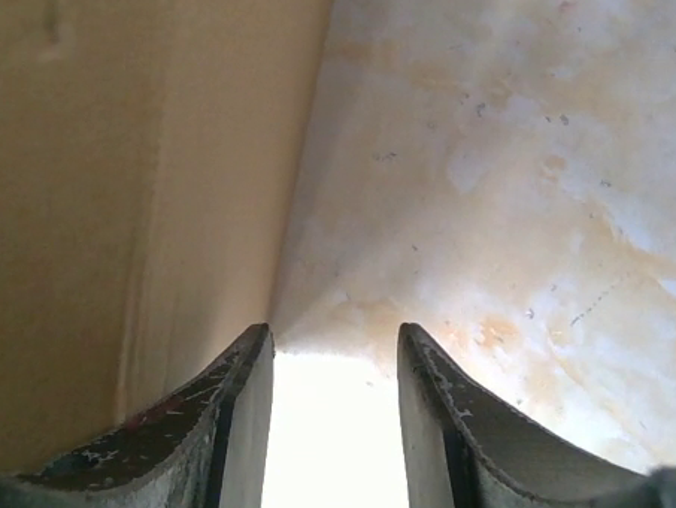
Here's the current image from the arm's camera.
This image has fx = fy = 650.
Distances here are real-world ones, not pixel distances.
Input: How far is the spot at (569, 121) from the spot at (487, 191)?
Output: 1.4 inches.
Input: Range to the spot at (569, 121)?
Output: 7.3 inches.
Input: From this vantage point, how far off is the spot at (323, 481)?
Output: 11.2 inches.
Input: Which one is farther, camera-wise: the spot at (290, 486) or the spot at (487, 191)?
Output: The spot at (290, 486).
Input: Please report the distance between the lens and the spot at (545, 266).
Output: 7.8 inches.
